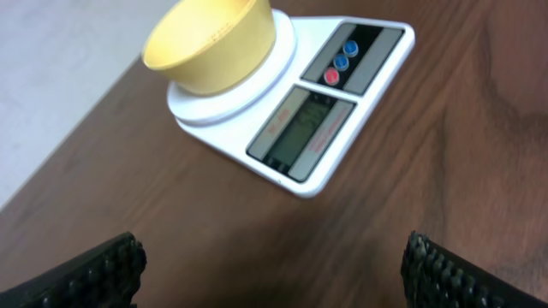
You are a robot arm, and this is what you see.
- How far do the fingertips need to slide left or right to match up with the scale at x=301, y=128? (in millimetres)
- right: 19 millimetres
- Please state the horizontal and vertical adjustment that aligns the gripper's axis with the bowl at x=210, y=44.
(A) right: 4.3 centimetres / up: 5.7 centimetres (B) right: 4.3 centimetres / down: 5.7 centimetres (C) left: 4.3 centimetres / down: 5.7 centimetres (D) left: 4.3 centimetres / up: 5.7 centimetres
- D
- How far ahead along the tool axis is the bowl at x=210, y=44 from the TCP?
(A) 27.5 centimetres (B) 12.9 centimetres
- B
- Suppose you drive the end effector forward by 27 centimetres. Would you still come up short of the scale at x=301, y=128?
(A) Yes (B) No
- B
